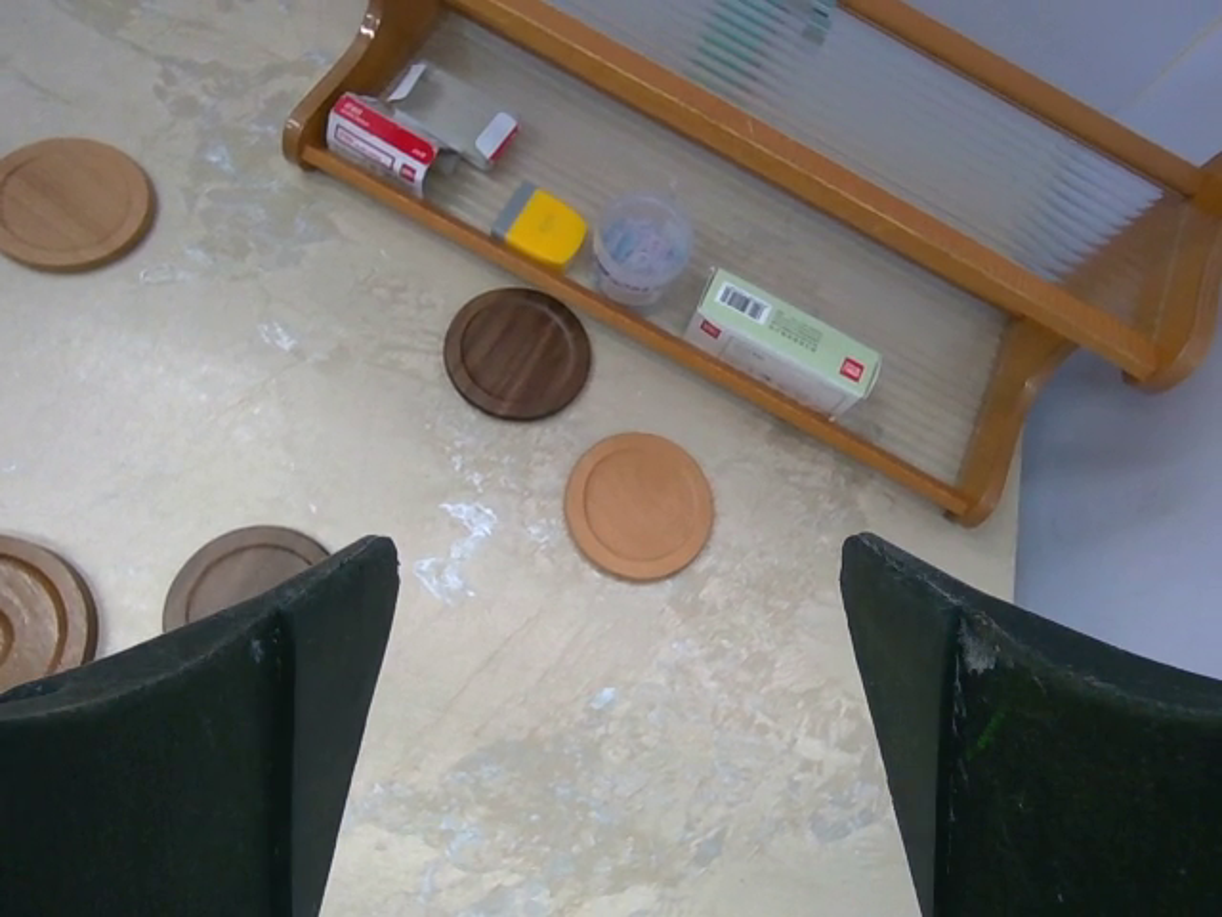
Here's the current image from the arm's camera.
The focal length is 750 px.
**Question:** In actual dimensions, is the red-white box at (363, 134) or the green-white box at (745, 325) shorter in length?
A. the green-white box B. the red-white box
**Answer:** B.

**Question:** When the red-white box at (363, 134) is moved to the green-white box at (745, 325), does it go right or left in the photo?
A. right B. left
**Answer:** A.

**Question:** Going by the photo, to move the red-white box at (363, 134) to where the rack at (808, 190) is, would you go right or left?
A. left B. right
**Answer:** B.

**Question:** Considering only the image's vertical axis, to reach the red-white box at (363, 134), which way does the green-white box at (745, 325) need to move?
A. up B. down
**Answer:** A.

